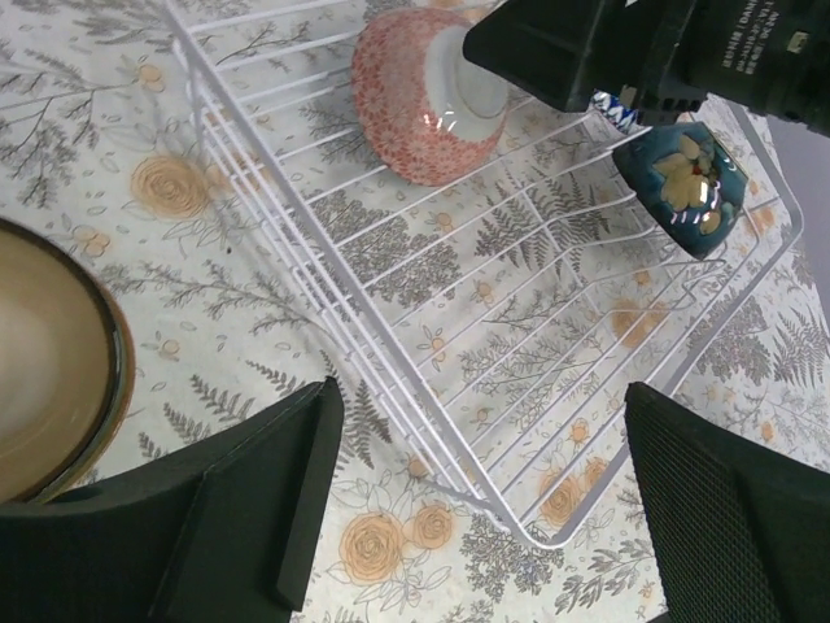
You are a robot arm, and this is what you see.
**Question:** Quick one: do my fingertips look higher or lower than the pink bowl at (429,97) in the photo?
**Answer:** The fingertips are lower in the photo.

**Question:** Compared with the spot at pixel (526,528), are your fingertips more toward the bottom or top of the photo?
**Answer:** The fingertips are nearer the top of the photo than the spot at pixel (526,528).

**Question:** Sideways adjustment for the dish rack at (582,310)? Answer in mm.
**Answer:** 82 mm to the right, more or less.

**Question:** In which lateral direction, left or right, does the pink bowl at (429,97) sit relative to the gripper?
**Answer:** Hmm, left.

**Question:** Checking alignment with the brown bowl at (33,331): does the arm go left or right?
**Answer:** From what I can see, left.

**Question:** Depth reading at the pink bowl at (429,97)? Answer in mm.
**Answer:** The pink bowl at (429,97) sits about 330 mm away.

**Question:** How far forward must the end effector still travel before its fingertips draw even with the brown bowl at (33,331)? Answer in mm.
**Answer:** 57 mm along the approach axis.

